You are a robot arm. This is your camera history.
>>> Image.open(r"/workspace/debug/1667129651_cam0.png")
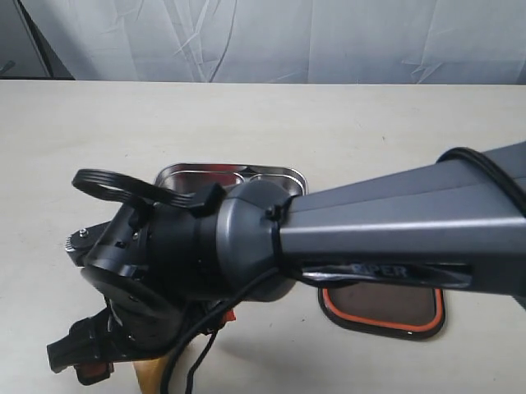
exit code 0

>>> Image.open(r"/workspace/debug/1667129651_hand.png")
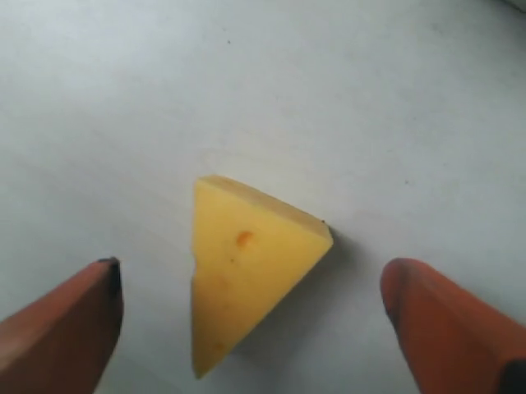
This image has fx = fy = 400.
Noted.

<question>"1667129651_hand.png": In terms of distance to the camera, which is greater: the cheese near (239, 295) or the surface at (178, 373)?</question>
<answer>My answer is the surface at (178, 373).</answer>
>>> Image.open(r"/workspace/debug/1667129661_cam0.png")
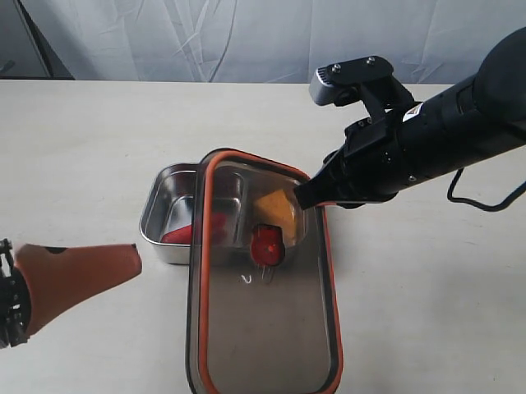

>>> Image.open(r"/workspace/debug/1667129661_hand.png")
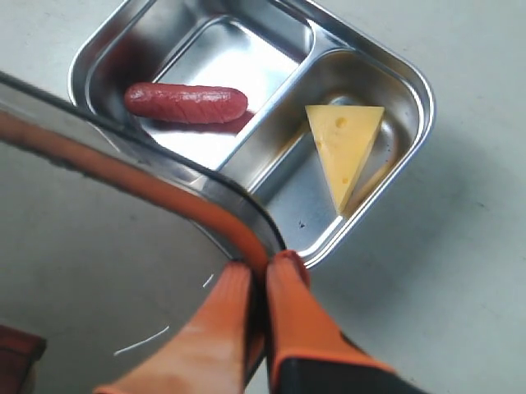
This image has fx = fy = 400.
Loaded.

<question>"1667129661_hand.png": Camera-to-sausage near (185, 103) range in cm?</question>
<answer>Around 29.8 cm.</answer>
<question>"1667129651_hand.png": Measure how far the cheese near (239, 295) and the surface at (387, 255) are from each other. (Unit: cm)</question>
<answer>About 6.5 cm.</answer>
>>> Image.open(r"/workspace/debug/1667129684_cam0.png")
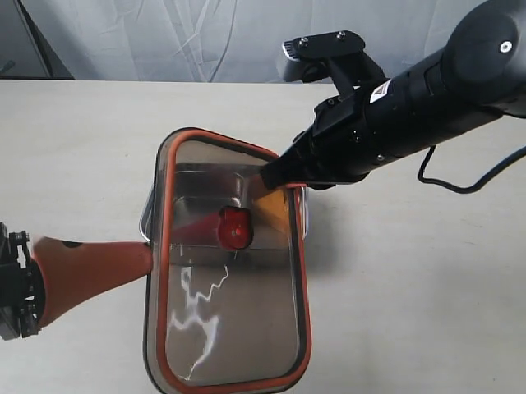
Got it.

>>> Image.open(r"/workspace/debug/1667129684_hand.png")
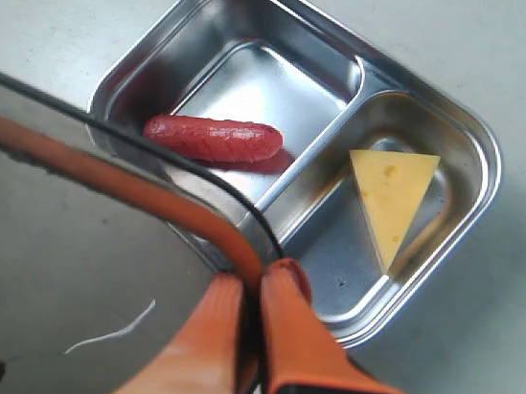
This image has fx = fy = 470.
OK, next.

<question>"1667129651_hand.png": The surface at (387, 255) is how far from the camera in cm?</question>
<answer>Approximately 16.6 cm.</answer>
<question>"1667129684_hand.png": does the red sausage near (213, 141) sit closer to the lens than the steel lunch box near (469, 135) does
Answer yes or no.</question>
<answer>no</answer>
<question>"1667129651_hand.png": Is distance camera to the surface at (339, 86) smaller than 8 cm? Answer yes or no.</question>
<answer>no</answer>
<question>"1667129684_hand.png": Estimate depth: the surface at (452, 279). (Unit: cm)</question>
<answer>Approximately 28.6 cm.</answer>
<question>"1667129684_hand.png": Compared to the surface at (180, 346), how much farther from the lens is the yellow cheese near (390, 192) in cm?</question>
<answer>19.0 cm.</answer>
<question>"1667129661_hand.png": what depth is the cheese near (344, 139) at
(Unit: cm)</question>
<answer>That's 25.9 cm.</answer>
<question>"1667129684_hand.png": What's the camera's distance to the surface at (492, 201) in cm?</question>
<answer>It's roughly 23.1 cm from the lens.</answer>
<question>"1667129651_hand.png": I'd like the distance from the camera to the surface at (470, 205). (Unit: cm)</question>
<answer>The depth is 16.1 cm.</answer>
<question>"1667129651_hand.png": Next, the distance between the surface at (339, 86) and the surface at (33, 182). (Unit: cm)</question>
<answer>13.9 cm</answer>
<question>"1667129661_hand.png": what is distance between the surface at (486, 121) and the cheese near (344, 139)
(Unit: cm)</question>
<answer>About 10.3 cm, straight-line.</answer>
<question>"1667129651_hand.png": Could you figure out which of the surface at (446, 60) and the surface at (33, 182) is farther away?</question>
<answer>the surface at (33, 182)</answer>
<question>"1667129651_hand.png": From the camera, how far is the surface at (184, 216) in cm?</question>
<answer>The camera is 17.5 cm from the surface at (184, 216).</answer>
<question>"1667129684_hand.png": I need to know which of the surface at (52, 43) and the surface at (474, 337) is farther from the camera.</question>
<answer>The more distant is the surface at (52, 43).</answer>
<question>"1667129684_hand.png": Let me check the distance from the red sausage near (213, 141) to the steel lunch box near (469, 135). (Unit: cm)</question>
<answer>Around 15.3 cm, point to point.</answer>
